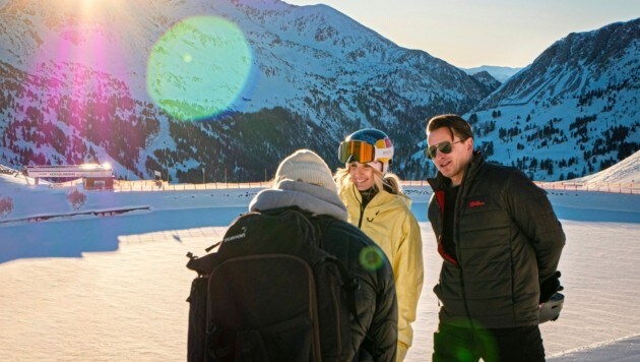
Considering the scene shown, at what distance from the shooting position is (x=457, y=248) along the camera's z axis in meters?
3.22

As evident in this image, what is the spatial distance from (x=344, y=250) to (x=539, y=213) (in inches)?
58.2

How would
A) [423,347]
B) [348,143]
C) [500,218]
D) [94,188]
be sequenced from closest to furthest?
1. [500,218]
2. [348,143]
3. [423,347]
4. [94,188]

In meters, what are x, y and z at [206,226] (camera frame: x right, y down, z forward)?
(-4.12, 1.64, 20.03)

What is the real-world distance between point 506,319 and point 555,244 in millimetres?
498

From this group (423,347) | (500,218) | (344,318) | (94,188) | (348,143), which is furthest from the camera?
(94,188)

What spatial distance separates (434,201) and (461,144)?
46cm

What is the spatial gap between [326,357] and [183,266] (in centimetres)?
1052

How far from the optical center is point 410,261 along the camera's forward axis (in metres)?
3.37

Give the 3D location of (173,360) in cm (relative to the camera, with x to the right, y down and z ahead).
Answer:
(-159, 194, 597)

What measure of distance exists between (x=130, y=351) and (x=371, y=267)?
17.0 feet

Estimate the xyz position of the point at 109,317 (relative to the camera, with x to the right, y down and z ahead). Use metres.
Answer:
(-2.98, 1.93, 7.80)

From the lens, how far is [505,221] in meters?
3.04

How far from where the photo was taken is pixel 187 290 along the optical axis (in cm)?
961

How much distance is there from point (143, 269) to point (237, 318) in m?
10.3

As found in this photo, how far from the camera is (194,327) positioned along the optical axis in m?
2.02

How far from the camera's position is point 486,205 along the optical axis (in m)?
3.06

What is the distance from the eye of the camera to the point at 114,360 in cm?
600

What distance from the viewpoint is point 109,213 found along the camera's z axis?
25703mm

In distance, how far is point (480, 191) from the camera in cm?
310

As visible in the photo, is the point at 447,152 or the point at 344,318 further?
the point at 447,152

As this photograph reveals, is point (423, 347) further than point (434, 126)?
Yes

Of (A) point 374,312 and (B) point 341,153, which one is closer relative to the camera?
(A) point 374,312
